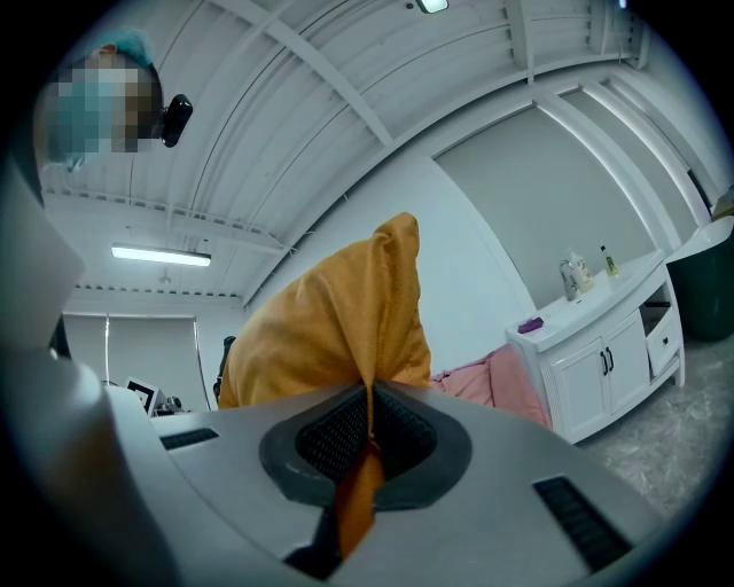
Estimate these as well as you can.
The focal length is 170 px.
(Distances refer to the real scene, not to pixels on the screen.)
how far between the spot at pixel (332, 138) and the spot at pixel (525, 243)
1.94 m

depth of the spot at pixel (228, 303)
3.03 m

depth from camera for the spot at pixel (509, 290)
1.01 m

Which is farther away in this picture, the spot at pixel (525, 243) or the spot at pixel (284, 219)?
the spot at pixel (284, 219)

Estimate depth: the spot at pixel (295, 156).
1.36 m

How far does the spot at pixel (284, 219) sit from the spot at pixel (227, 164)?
0.99 m

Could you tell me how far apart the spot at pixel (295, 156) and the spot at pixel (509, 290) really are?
2.19 m

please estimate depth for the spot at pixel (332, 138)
1.33 m

